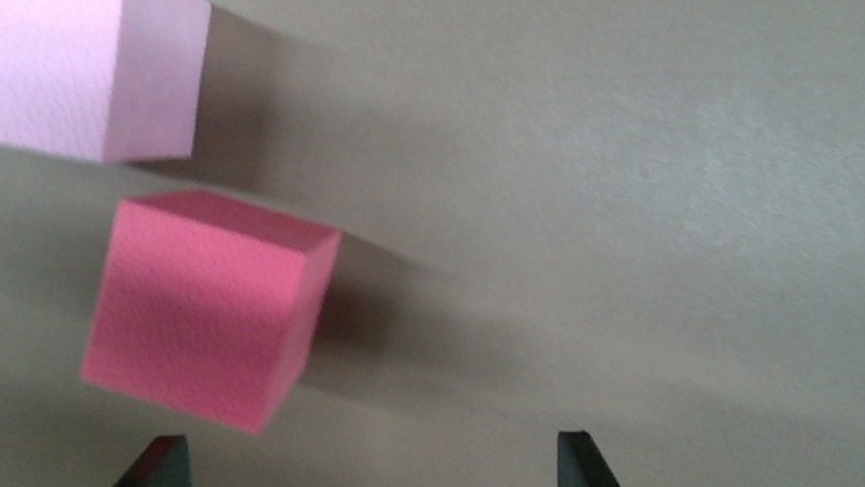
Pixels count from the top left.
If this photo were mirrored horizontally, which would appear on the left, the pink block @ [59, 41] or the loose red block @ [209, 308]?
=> the loose red block
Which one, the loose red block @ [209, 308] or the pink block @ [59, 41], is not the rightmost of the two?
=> the pink block
